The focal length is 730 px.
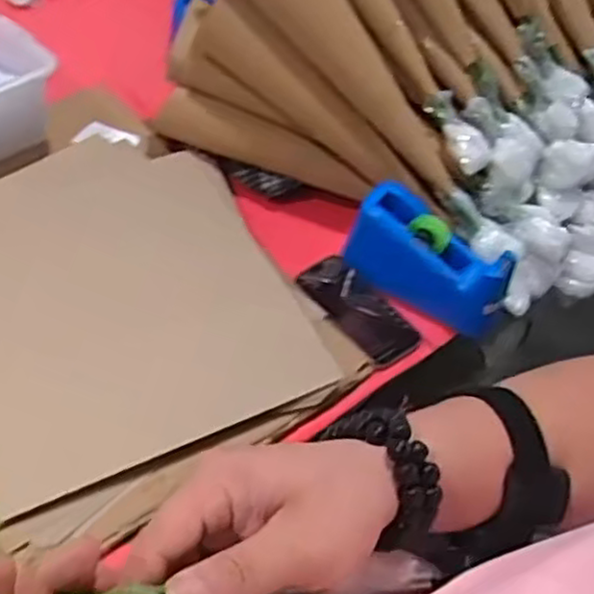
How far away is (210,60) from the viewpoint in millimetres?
1007

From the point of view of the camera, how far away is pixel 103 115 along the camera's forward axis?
1141mm

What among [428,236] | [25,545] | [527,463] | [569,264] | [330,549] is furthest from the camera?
[569,264]

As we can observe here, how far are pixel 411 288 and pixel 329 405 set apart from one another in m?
0.205

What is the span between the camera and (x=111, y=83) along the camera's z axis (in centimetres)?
155.2

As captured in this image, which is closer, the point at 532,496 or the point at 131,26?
the point at 532,496

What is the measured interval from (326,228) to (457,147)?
19.5 cm

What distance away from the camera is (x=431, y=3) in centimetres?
106.9

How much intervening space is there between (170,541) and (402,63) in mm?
839

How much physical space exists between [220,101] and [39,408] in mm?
502

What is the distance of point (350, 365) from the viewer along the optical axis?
92.5 centimetres

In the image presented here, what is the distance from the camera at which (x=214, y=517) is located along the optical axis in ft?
1.029

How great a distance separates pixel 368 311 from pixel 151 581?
694 mm

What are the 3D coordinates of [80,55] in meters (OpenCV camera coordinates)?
(-0.445, -0.490, 1.478)

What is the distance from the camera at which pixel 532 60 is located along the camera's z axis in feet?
3.482

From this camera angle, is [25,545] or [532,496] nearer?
[532,496]

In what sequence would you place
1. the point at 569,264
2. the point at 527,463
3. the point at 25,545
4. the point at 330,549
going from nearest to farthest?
1. the point at 330,549
2. the point at 527,463
3. the point at 25,545
4. the point at 569,264

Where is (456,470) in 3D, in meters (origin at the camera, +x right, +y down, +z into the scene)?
(0.080, 0.091, 0.395)

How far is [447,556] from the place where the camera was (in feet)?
1.310

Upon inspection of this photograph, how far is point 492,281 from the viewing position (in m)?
0.910

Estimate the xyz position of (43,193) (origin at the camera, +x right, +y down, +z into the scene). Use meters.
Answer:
(-0.357, -0.145, 0.999)

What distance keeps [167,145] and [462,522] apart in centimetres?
80.1

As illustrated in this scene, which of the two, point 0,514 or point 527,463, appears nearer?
point 527,463
